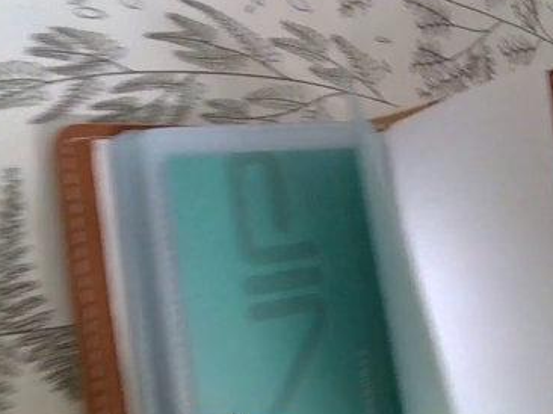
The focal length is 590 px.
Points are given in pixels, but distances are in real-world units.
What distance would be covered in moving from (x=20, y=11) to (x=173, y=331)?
74 mm

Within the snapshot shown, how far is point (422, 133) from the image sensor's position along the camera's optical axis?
141 mm

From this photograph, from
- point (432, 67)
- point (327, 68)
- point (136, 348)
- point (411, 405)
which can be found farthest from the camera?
point (432, 67)

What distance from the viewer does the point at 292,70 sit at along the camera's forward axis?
0.513 ft

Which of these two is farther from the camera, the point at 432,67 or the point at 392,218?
the point at 432,67

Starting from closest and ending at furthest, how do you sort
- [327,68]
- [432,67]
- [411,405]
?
[411,405], [327,68], [432,67]

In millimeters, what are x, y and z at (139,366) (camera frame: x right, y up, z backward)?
(-27, -32, -114)

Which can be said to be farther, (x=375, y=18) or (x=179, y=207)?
(x=375, y=18)

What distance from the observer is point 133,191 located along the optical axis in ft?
0.382

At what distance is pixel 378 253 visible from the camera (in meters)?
0.145

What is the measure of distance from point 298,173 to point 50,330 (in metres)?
0.064

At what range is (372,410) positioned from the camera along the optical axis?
137 mm

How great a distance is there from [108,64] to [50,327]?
0.059m

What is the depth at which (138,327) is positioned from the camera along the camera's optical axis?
4.50 inches

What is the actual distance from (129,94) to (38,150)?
0.080ft

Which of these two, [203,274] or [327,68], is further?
[327,68]

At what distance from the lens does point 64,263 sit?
0.118m

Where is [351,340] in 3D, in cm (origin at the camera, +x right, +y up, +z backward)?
(1.7, -3.1, -13.7)

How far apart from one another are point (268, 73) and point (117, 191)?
0.182ft

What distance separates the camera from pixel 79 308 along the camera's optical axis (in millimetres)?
114

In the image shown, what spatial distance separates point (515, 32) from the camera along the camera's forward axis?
20.8cm

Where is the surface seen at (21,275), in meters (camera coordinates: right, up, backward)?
(-0.051, -0.014, -0.114)

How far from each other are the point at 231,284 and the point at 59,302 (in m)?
0.036
